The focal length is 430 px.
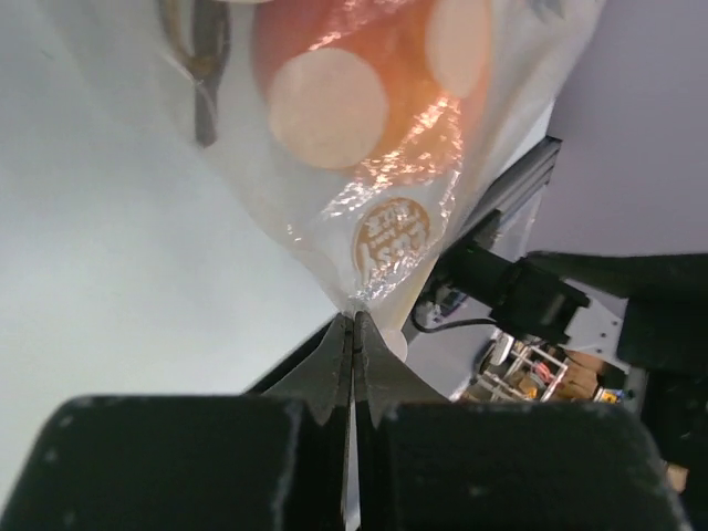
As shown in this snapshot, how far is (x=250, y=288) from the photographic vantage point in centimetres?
27.3

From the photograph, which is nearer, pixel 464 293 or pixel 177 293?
pixel 177 293

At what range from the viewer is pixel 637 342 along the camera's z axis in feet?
0.792

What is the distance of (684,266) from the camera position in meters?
0.211

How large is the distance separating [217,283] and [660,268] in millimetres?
237

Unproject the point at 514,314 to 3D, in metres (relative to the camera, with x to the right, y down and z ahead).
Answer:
(0.183, 0.057, 0.484)

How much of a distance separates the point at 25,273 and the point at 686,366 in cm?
31.4

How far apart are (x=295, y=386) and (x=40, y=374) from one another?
0.549 feet

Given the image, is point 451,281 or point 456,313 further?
point 456,313

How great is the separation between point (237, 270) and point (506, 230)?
54.0 cm

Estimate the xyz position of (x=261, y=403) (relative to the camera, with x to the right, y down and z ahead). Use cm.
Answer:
(-0.7, 1.1, 3.4)

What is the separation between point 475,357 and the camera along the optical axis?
957 mm

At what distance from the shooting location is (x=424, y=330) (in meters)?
0.550

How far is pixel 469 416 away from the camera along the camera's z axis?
0.109 ft

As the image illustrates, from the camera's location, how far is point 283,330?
12.77 inches

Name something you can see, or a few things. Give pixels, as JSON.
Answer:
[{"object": "bag", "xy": [376, 188]}]

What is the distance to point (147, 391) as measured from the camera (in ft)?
0.800

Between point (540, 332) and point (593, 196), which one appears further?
point (593, 196)
